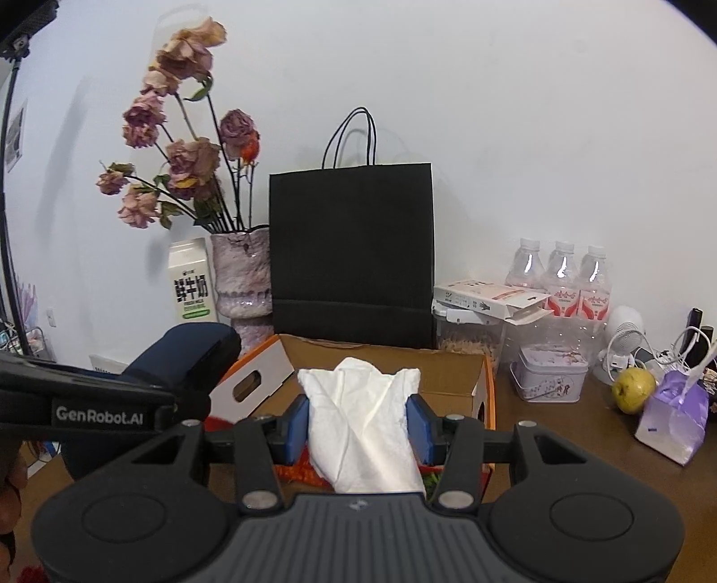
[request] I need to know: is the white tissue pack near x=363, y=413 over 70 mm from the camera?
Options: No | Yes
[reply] Yes
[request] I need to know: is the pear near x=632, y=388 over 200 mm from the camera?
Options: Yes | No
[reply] Yes
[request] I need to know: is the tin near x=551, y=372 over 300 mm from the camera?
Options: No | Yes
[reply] Yes
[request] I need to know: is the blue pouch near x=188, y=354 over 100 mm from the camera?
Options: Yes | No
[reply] Yes
